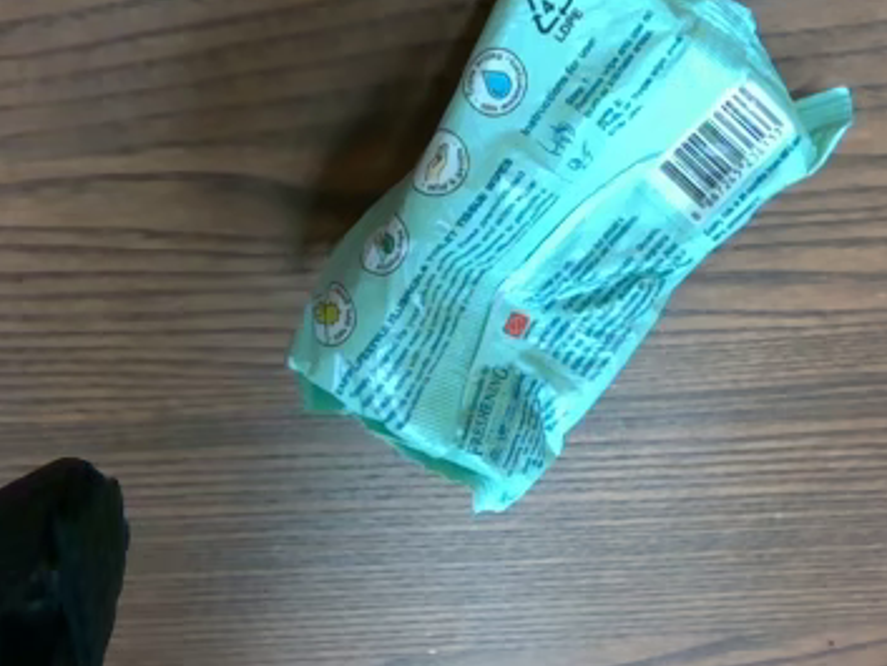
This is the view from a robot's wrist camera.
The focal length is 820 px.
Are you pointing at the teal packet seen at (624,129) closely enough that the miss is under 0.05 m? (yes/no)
yes
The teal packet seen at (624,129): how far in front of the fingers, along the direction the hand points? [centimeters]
8.3 cm
